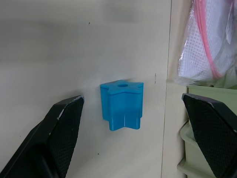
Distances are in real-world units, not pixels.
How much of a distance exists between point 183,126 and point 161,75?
0.12m

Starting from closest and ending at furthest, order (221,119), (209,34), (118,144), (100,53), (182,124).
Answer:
(221,119)
(100,53)
(118,144)
(209,34)
(182,124)

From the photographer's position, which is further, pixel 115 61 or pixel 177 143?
pixel 177 143

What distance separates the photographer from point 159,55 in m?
0.17

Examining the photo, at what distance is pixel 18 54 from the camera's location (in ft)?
0.25

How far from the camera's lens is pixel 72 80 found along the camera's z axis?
9.9 centimetres

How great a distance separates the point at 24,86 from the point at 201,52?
0.20m

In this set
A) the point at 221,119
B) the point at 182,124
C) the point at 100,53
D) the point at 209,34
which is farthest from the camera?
the point at 182,124

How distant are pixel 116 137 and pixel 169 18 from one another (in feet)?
0.48

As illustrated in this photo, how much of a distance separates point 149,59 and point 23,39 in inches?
4.51

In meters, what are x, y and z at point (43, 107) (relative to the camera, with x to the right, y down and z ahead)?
(-0.046, 0.012, 0.088)

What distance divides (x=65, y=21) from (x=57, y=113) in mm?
58

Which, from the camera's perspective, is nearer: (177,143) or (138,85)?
(138,85)

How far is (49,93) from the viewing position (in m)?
0.09

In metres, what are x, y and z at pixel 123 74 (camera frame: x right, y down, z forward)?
(0.005, -0.012, 0.132)

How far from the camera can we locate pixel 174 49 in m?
0.19

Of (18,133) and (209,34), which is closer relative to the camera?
(18,133)

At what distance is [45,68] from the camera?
86 millimetres

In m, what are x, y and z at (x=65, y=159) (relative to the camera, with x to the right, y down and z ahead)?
(-0.026, 0.035, 0.071)

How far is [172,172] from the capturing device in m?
0.25

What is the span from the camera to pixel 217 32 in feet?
0.67

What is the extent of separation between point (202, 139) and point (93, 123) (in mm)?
76

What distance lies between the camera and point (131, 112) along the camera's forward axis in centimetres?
10.8
